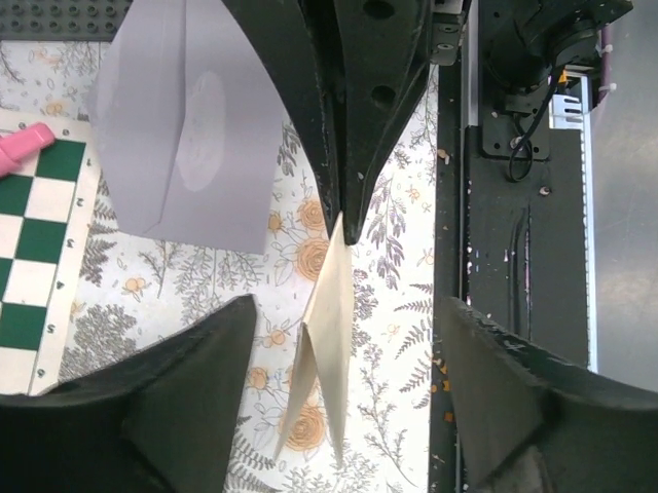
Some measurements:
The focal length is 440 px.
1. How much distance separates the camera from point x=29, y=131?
0.385 metres
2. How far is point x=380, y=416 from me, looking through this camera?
0.388 metres
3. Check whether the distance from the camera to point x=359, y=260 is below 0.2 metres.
No
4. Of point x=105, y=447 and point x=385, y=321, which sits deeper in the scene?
Point x=385, y=321
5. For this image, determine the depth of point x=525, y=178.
0.422 metres
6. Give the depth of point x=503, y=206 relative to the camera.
0.420 metres
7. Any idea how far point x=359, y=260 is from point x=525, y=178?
0.183 metres
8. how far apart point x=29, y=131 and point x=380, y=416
0.389 metres
